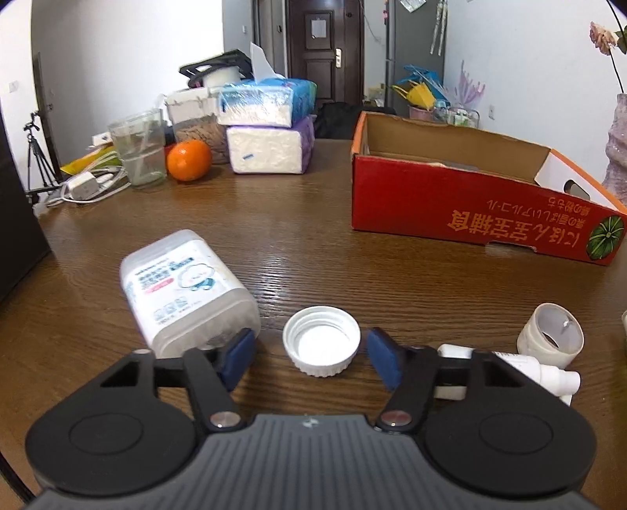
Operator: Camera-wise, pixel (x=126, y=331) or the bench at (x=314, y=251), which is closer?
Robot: Pretty sure it's pixel (x=126, y=331).
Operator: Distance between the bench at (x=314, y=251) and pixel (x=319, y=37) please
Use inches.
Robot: Estimated: 180.0 in.
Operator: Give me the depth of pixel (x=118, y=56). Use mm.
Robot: The depth is 1912 mm.
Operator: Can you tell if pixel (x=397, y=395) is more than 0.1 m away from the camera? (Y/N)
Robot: N
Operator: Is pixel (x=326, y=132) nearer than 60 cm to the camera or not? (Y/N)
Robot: N
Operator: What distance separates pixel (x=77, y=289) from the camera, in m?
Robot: That's 0.205 m.
